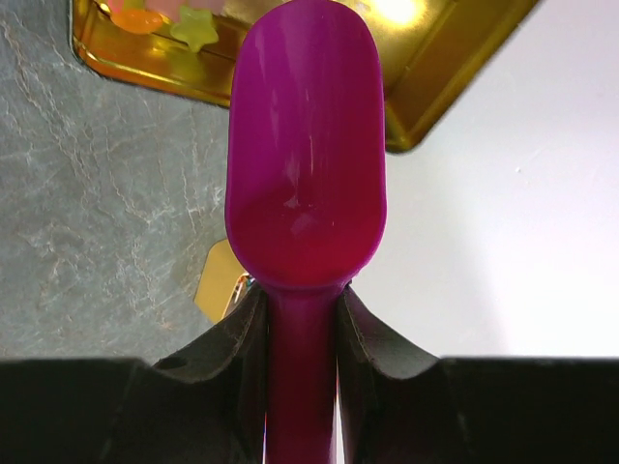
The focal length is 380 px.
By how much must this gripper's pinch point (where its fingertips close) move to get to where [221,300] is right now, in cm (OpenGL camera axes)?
(-10.1, -5.9, -29.9)

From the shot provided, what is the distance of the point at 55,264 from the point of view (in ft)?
0.892

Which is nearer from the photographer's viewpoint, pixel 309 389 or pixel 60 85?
pixel 309 389

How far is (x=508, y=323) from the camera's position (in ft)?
1.854

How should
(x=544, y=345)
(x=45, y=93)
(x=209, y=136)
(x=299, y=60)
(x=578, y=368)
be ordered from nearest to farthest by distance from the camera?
(x=578, y=368)
(x=299, y=60)
(x=45, y=93)
(x=209, y=136)
(x=544, y=345)

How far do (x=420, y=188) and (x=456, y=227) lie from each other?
3.17 inches

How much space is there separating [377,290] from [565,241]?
12.21 inches

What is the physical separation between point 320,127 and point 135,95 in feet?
0.532

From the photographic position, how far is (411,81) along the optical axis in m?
0.223

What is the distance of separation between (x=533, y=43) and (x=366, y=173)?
434mm

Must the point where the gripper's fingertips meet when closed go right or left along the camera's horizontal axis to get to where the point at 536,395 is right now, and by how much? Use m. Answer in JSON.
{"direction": "right", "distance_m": 0.021}

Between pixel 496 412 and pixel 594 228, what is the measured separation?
21.35 inches

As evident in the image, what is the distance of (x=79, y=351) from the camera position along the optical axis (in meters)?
0.367

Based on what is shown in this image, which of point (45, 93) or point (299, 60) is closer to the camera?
point (299, 60)

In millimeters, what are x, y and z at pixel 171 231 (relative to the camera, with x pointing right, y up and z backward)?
(-127, 1, -352)

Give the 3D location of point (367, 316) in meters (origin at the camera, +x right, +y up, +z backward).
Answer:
(0.016, -0.022, -0.101)

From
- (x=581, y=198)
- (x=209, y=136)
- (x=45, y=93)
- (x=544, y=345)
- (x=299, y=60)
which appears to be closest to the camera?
(x=299, y=60)

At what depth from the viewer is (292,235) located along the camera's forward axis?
4.89 inches

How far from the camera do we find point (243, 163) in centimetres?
12.8

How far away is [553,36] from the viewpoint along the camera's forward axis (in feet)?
1.369

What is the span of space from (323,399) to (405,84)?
18.4 cm

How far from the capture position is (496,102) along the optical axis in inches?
18.69

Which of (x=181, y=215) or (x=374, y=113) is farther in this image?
(x=181, y=215)

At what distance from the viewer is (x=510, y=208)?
1.668 ft

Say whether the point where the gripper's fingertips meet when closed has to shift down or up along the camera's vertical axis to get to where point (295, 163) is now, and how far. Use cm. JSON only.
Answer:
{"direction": "up", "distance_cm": 4.3}

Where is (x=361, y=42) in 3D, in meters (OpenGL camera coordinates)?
(0.018, 0.066, -0.130)

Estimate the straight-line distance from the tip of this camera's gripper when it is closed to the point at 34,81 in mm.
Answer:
167
